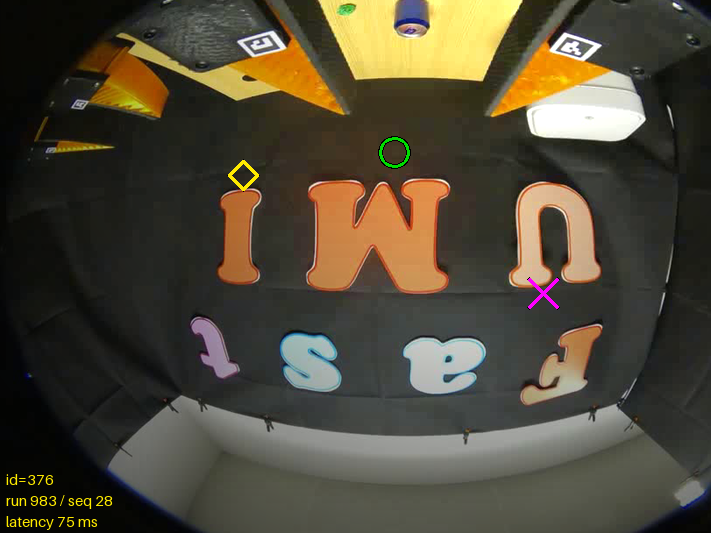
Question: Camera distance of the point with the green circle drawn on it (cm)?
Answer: 69.5 centimetres.

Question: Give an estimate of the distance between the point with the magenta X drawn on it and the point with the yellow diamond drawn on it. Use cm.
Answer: 100.6 centimetres.

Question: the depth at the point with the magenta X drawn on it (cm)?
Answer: 67.2 centimetres.

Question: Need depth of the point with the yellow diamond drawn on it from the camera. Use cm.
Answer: 81.7 centimetres.

